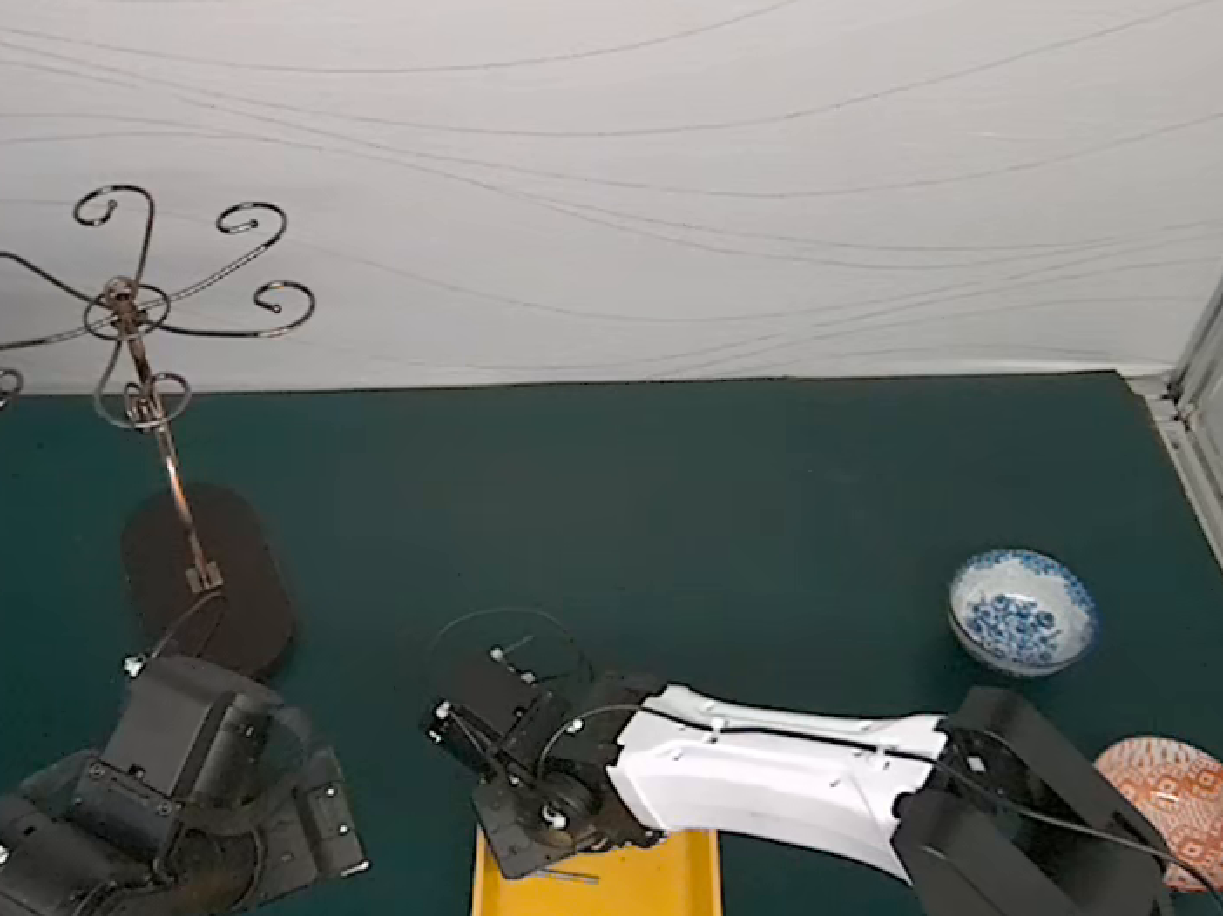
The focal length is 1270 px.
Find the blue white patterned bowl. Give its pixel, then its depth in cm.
(1025, 613), 105.9 cm
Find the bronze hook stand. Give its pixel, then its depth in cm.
(209, 582), 107.2 cm
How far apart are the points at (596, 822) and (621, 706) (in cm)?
6.4
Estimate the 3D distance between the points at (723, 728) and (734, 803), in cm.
3.8
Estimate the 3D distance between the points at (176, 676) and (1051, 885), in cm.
38.4
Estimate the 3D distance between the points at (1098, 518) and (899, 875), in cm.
73.4
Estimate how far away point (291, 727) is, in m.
0.591
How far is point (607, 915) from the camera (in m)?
0.908
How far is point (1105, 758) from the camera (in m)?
0.927
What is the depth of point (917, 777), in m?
0.550
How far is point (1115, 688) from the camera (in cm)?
102.9
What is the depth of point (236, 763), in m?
0.570
